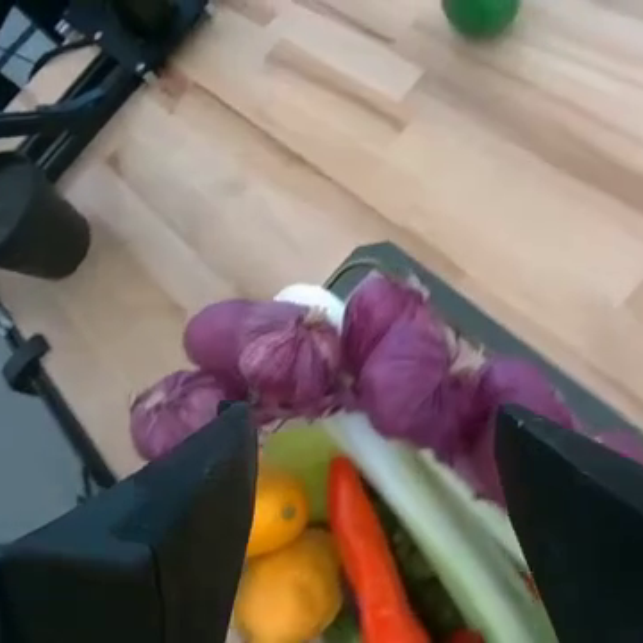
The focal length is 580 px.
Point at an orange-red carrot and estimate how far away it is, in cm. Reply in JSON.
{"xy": [372, 592], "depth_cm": 27.7}
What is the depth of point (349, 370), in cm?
26.8
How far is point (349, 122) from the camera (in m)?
0.551
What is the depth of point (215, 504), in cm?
7.6
